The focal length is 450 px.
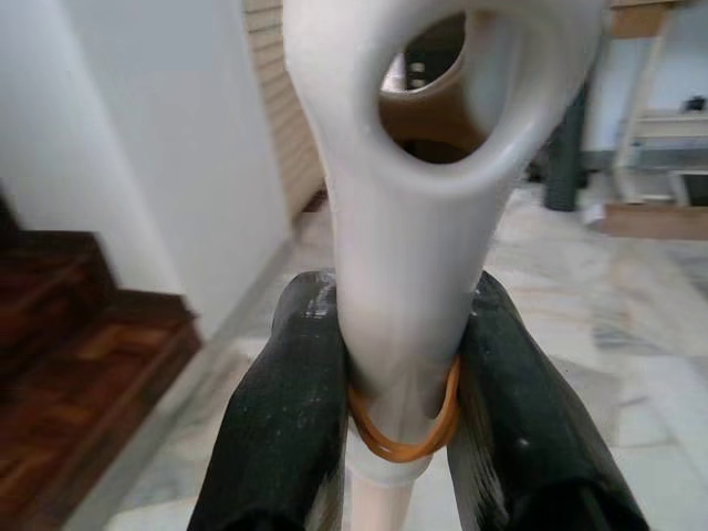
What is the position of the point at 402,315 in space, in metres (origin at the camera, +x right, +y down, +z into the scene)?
(0.006, 0.007, 0.064)

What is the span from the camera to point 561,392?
0.207 ft

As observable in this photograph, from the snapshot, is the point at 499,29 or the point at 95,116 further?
the point at 95,116

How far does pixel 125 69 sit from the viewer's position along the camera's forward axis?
2.932 ft

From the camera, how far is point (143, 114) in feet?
3.066

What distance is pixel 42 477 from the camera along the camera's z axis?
79.6cm

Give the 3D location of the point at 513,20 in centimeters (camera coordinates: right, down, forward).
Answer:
(2.4, -3.7, 6.9)

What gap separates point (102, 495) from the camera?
87.1cm

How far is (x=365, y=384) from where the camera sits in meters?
0.075

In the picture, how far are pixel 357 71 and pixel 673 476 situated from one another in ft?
3.461

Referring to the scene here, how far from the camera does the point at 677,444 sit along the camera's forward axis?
878mm

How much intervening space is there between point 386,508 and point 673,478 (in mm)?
975

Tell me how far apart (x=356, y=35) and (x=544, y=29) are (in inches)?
1.06

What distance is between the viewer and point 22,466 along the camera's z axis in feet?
2.667

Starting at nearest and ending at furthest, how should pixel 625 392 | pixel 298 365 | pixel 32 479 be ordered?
pixel 298 365
pixel 32 479
pixel 625 392

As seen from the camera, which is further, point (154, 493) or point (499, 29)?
point (154, 493)

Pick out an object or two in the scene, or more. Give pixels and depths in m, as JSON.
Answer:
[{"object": "white handle", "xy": [404, 267], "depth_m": 0.060}]

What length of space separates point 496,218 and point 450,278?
11mm
